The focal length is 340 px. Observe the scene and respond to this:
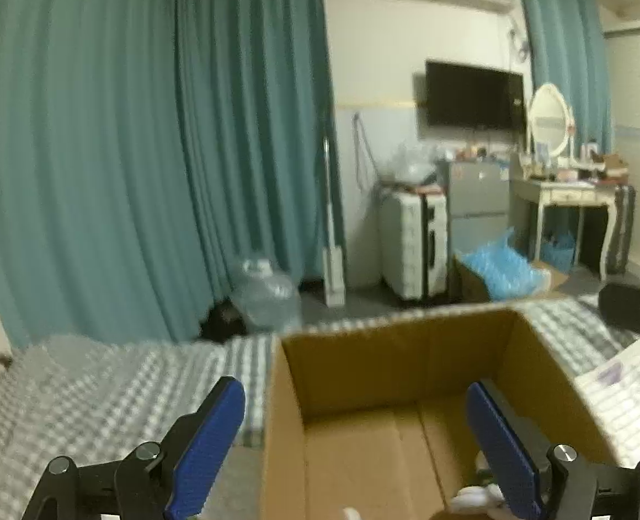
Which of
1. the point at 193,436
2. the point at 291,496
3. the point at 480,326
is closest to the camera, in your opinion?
the point at 193,436

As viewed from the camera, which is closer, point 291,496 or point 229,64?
point 291,496

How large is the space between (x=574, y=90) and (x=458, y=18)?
0.979 metres

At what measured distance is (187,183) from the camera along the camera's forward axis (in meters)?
1.858

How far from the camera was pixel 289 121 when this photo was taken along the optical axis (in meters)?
1.913

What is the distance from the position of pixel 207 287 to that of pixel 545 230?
223.9 cm

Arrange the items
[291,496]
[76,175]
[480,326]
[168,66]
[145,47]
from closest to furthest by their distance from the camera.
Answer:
[291,496]
[480,326]
[76,175]
[145,47]
[168,66]

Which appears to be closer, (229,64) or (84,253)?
(84,253)

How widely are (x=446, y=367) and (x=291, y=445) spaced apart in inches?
6.52

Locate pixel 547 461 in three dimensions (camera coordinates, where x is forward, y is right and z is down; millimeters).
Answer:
(57, 54, 47)

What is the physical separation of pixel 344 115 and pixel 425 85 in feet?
1.734

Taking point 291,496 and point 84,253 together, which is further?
point 84,253

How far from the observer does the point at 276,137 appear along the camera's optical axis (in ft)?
6.268

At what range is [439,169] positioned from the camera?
166.2 cm

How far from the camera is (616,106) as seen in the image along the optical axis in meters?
1.677

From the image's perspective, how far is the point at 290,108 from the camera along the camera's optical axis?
1.885m

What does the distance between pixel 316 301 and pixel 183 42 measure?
5.945 feet

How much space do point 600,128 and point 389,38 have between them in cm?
169.9

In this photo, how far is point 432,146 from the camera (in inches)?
74.61

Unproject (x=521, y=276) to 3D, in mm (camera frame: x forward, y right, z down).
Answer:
(1336, 895, 58)

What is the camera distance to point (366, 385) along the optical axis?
30.6 cm

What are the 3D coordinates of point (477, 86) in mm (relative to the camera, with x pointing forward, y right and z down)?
(1727, 921, -1090)

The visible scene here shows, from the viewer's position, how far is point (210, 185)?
6.369 feet
